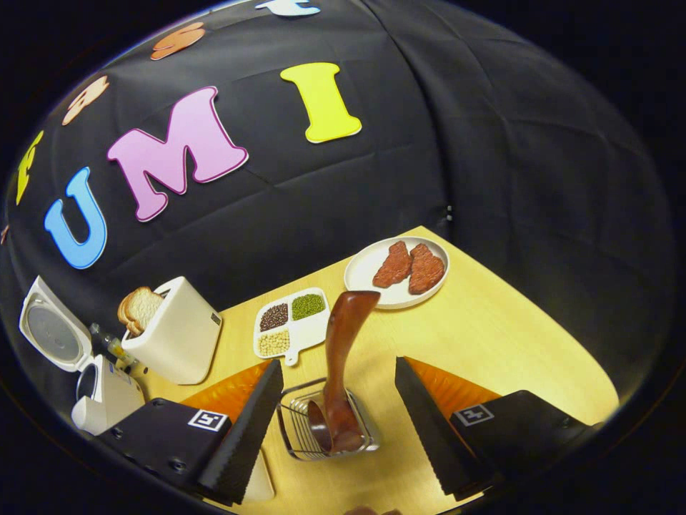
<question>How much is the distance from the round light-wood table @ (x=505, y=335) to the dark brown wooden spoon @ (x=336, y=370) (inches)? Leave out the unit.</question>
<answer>9.7</answer>
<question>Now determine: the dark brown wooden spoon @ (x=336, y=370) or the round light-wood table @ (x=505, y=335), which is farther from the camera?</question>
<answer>round light-wood table</answer>
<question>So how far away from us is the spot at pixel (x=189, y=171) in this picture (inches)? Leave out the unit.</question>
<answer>17.5</answer>
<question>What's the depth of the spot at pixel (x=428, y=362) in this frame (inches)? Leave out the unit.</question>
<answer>10.1</answer>
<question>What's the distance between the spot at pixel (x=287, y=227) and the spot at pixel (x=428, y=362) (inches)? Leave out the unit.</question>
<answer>19.8</answer>
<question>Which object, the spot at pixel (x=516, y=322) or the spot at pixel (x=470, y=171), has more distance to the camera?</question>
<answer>spot at pixel (x=470, y=171)</answer>
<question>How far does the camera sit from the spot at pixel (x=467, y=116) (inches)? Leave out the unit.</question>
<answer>20.1</answer>
